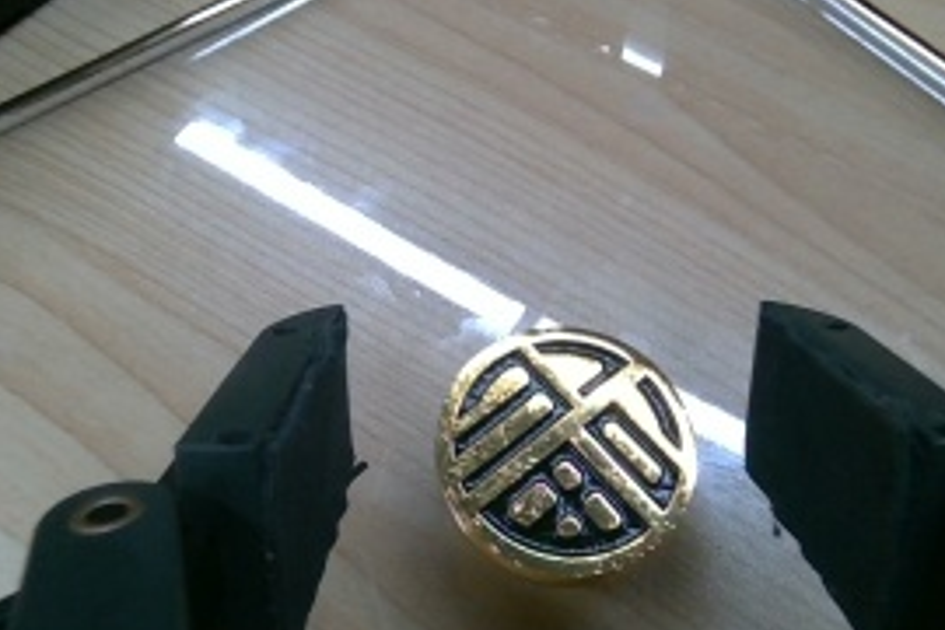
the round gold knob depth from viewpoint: 118mm
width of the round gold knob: 38mm
